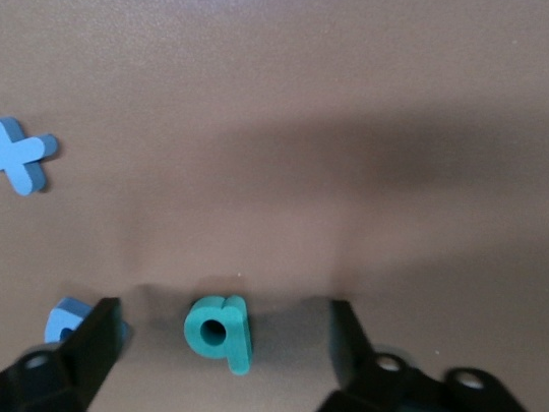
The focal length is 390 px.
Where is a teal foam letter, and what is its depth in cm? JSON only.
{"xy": [217, 330], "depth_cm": 16.3}
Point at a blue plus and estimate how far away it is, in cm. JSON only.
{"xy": [13, 155], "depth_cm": 14.5}
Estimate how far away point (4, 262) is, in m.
0.166
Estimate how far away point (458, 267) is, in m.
0.144
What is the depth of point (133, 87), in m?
0.141
